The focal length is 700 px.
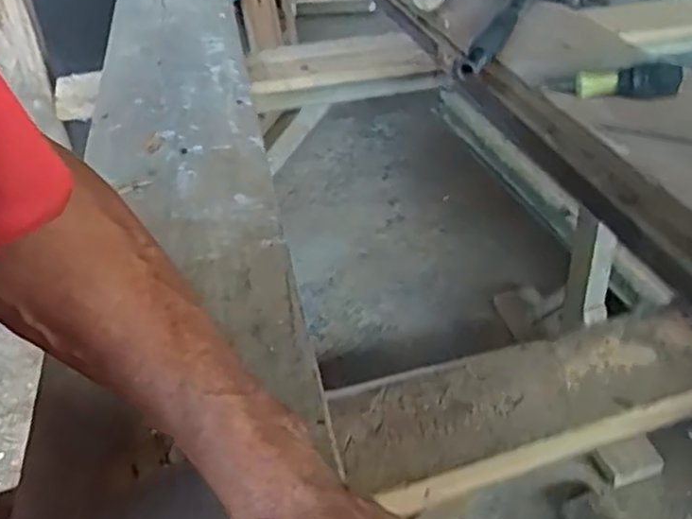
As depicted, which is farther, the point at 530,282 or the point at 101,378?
the point at 530,282

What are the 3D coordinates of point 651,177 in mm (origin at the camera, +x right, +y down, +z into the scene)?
(289, -78, 661)

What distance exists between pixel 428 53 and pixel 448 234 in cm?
116.5

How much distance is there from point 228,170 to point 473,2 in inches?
21.54

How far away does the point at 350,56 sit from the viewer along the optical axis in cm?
102.9

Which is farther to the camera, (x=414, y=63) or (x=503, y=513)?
(x=503, y=513)

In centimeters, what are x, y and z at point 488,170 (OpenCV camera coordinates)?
(43.2, -27.0, 212.5)

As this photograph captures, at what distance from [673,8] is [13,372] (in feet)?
5.023

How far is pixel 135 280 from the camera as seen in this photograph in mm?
335

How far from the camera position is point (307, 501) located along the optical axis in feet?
1.046

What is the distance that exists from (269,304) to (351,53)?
0.623 meters

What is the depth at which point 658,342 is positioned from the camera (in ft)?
1.820

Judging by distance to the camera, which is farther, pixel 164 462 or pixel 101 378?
pixel 164 462

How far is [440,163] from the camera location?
232.9 centimetres

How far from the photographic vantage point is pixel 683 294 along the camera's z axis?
59.5 cm

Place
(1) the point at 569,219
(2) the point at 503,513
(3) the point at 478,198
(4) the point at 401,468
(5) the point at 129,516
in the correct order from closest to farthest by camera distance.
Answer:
(5) the point at 129,516
(4) the point at 401,468
(2) the point at 503,513
(1) the point at 569,219
(3) the point at 478,198

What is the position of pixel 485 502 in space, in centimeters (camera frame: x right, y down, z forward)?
(27.4, 47.7, 137.3)

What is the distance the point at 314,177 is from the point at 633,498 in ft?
4.642

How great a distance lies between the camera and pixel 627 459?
146.2 centimetres

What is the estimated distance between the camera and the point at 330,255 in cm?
203.9

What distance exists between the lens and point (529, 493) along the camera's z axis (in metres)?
1.422

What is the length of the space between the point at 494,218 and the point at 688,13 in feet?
3.378

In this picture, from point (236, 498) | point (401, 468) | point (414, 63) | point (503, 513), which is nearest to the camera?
point (236, 498)
